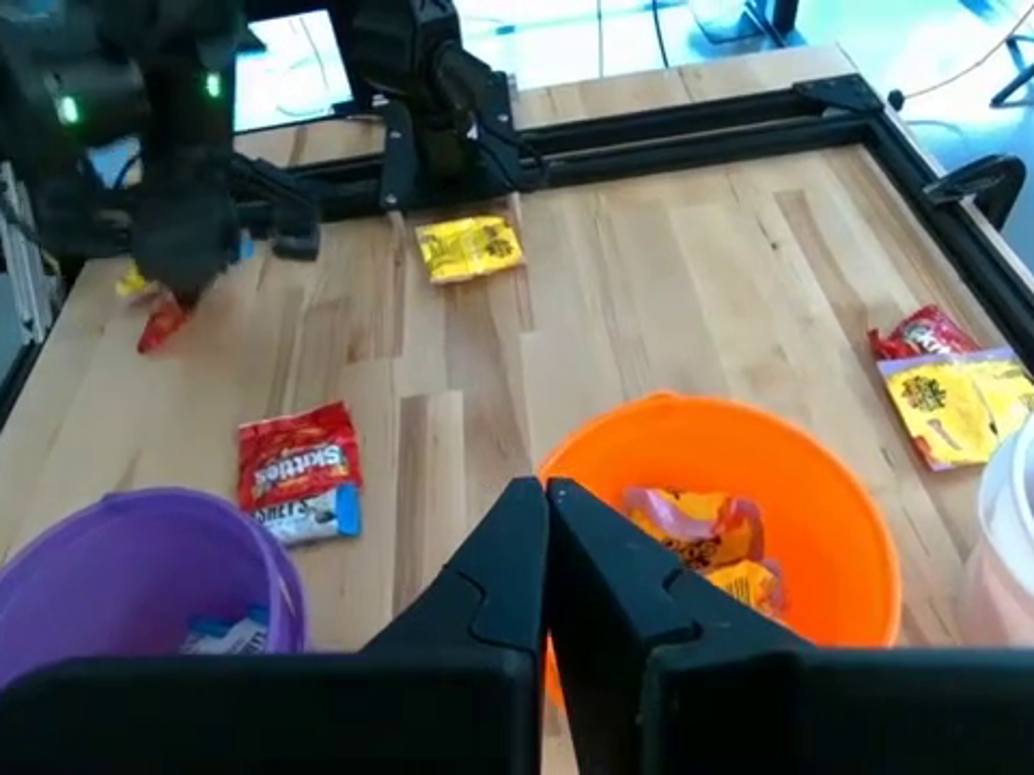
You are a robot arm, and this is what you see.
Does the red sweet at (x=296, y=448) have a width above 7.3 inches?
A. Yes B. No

B.

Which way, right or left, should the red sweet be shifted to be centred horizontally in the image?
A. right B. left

A.

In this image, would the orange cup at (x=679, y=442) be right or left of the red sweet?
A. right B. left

A.

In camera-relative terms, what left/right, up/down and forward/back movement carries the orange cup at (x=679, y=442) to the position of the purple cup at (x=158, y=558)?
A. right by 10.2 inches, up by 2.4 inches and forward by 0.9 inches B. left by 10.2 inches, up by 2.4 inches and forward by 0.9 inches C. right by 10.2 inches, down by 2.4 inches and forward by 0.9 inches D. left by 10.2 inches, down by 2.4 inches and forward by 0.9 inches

D.

